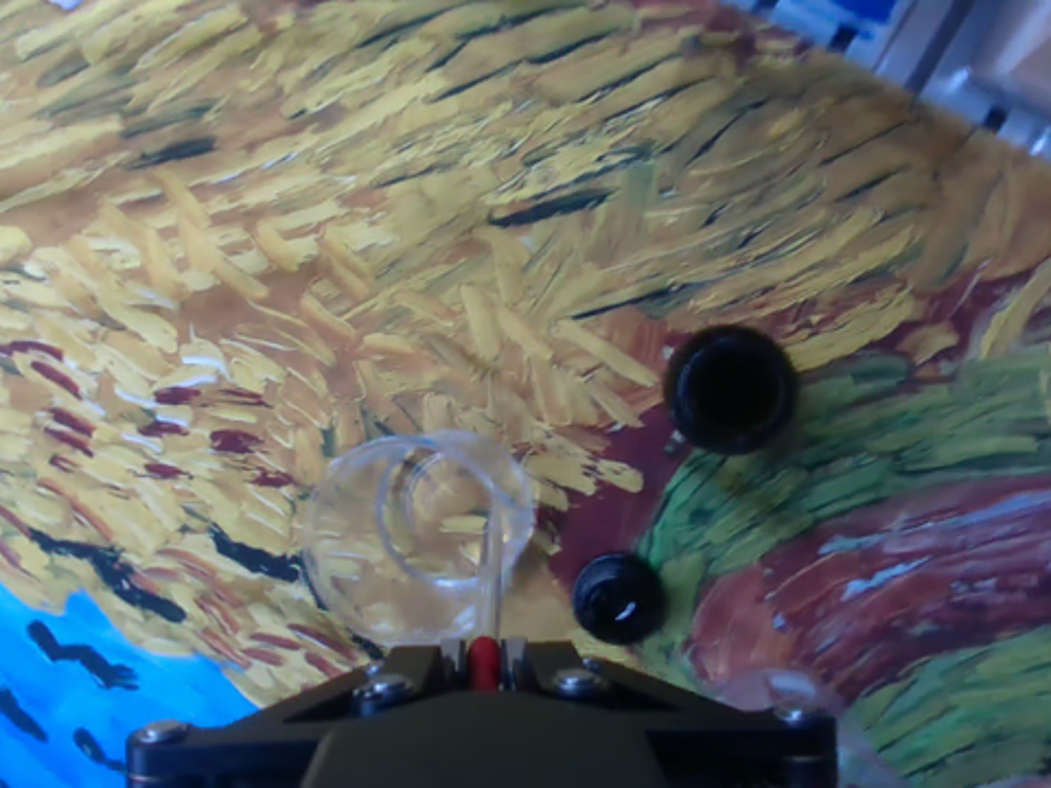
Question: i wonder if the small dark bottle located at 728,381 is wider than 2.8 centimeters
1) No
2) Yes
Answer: 2

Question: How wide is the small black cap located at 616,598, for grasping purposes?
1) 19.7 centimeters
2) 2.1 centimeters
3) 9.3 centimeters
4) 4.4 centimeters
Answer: 4

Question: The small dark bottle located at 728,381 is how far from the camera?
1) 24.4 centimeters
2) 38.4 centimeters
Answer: 2

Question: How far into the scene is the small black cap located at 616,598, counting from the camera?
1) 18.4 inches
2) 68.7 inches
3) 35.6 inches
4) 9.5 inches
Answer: 1

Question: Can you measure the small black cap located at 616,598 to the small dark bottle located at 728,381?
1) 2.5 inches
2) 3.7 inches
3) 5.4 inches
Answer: 3

